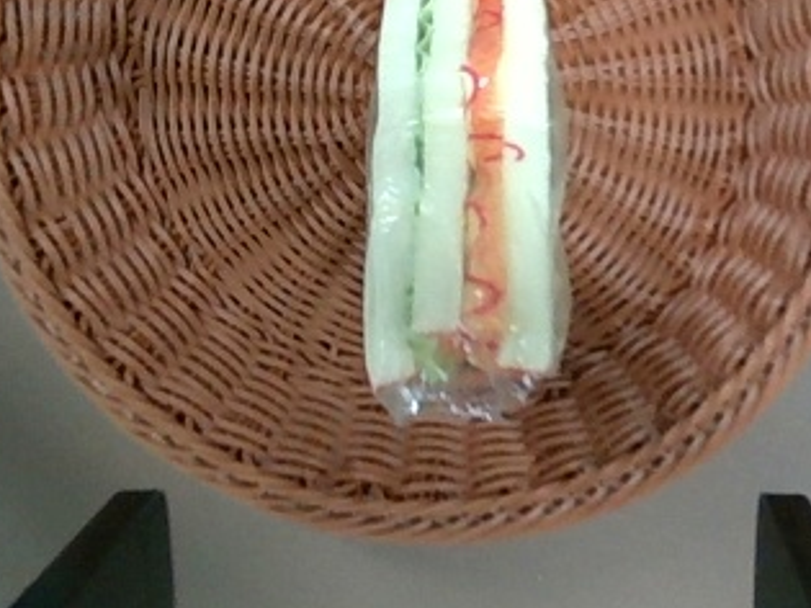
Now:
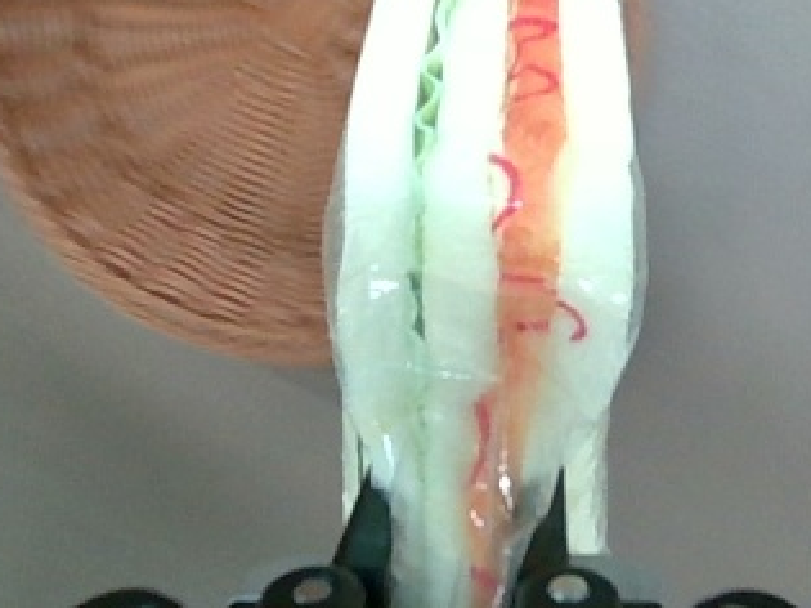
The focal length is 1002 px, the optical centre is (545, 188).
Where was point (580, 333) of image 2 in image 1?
moved
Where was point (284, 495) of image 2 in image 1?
out of view
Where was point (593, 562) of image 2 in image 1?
on the gripper
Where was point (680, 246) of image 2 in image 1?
[795, 453]
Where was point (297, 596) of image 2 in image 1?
on the gripper
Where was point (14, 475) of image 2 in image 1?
out of view
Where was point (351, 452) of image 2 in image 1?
moved
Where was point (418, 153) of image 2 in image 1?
moved
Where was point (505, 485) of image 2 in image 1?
moved
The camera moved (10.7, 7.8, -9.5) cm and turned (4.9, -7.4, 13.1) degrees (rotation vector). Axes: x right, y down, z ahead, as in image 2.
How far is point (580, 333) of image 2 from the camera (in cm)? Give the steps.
In image 1: it moved, so can't triangulate
Depth: about 15.4 cm
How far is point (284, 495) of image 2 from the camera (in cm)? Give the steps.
In image 1: out of view, so can't triangulate
Depth: about 48.6 cm
